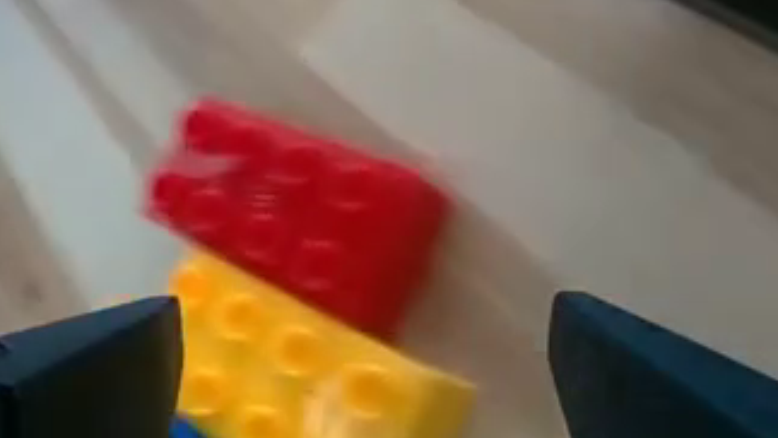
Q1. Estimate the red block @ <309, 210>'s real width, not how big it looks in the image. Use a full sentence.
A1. The true width of the red block @ <309, 210> is 2.9 cm.

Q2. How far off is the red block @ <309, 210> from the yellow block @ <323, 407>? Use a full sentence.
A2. The estimated distance from the red block @ <309, 210> to the yellow block @ <323, 407> is 3.7 cm.

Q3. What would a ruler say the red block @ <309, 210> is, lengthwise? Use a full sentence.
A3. The longest side of the red block @ <309, 210> is approximately 6.0 cm.

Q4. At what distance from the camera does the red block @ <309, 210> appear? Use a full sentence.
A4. From the lens, the red block @ <309, 210> is about 14.8 cm away.

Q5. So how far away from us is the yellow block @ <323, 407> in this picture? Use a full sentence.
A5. Measured from the camera, the yellow block @ <323, 407> is 13.4 cm away.

